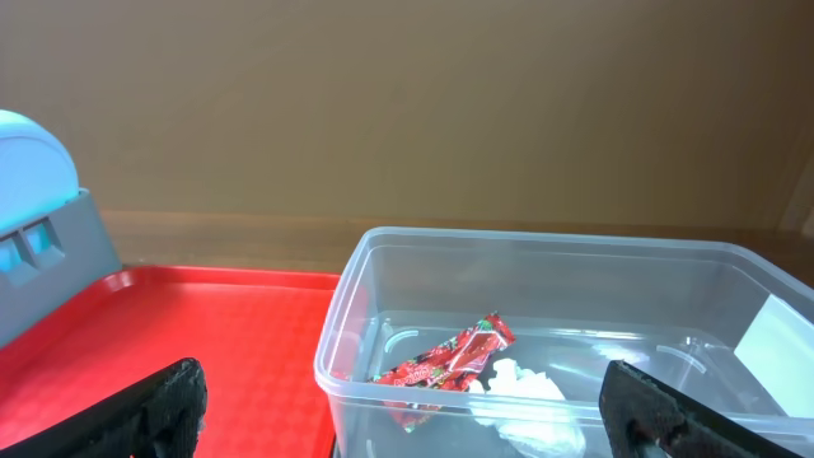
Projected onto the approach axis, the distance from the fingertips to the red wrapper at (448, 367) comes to 176 millimetres.
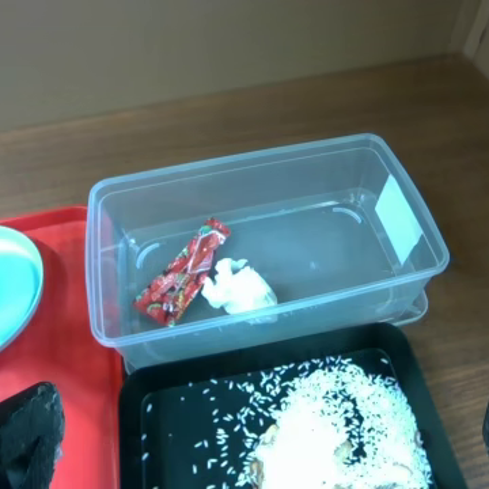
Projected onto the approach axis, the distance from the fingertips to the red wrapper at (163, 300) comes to 319 millimetres.
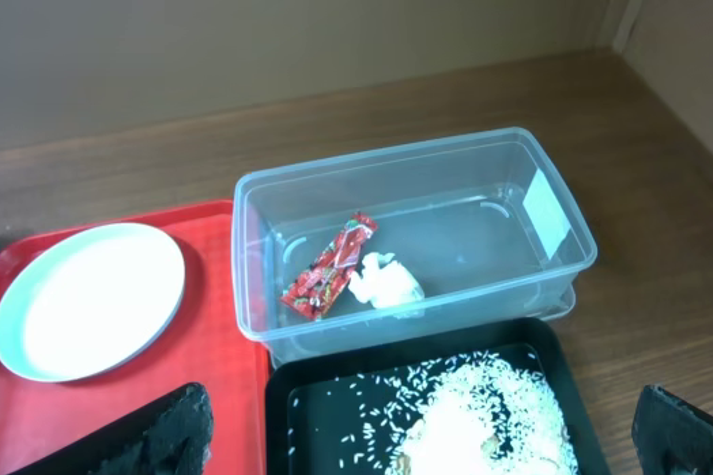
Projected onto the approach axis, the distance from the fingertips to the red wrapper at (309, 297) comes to 318 millimetres.
